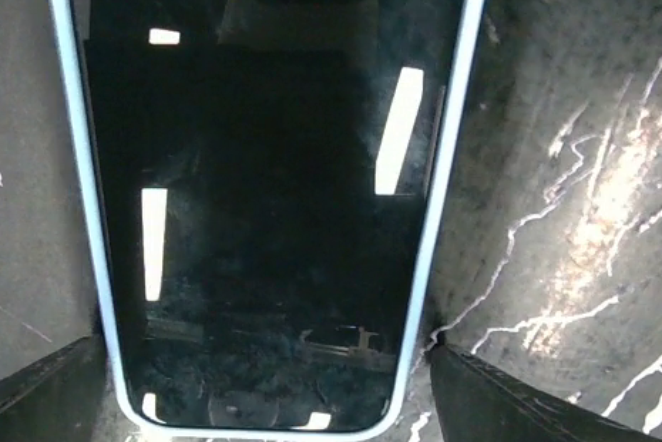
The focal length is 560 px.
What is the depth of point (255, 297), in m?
0.13
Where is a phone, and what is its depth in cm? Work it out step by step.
Position in the image: (265, 101)
Endpoints: (81, 187), (446, 187)
Apparent size = 446 − 81 = 365 px
Physical size ≈ 7.5 cm
Distance = focal length × physical size ÷ apparent size = 560 × 7.5 ÷ 365 = 11.5 cm
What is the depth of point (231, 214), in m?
0.12
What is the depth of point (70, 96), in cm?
10.6
